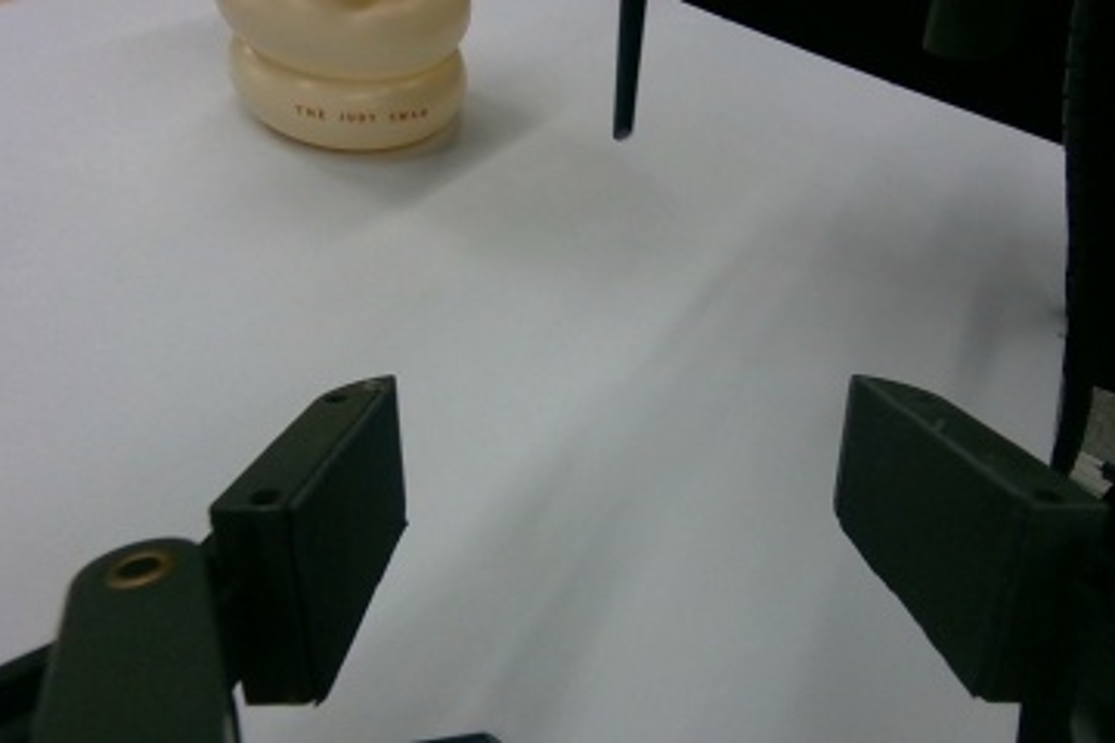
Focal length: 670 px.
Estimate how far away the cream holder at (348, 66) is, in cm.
27.4
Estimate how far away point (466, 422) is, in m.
0.211
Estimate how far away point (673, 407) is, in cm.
23.1
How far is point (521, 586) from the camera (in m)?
0.179
